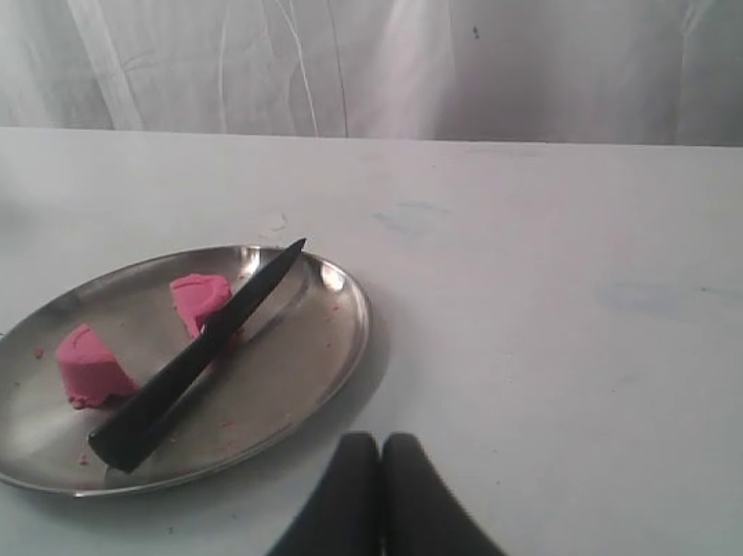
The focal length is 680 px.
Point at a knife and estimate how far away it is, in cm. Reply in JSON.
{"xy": [122, 440], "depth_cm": 35.1}
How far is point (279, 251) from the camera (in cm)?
52.0
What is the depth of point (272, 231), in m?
0.596
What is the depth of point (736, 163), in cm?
62.2
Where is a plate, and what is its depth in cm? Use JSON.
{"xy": [300, 348], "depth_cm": 43.3}
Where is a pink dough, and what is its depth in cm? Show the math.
Pixel: (94, 375)
Edge pixels: (65, 390), (112, 354)
Apparent span = √((112 − 65)² + (390 − 354)²) = 59 px
Real span ≈ 3.5 cm
Distance from the camera = focal length × real span / apparent span = 680 × 3.5 / 59 = 40.3 cm
